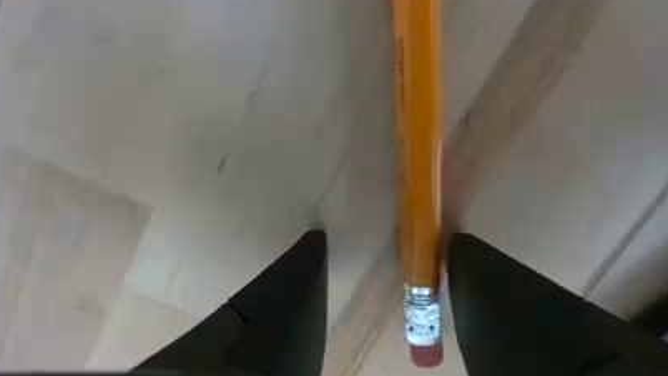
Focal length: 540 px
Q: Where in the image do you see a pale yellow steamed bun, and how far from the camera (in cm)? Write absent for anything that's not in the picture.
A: absent
Q: At what distance from the camera does the point at [462, 97] appear? Use cm. Digits only.
A: 10
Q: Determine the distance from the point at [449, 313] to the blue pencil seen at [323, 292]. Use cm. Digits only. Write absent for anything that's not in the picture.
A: absent
Q: What is the depth value of the point at [288, 123]? Use cm. Digits only.
A: 10
